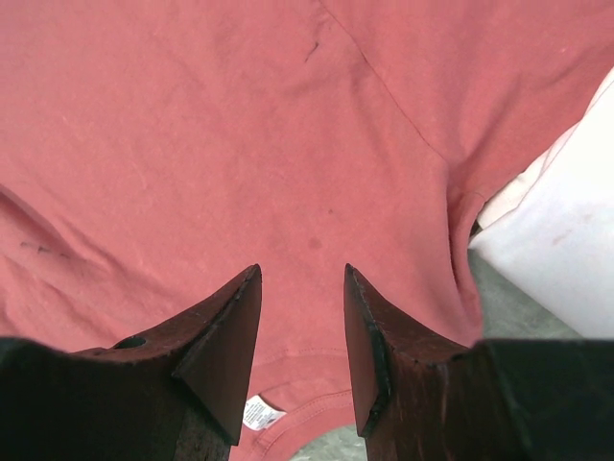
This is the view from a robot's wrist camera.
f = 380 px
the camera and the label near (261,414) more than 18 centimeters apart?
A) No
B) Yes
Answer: B
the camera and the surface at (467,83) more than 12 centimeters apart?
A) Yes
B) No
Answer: A
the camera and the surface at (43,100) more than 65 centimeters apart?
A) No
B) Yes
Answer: A
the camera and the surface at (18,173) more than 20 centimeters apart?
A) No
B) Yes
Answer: B
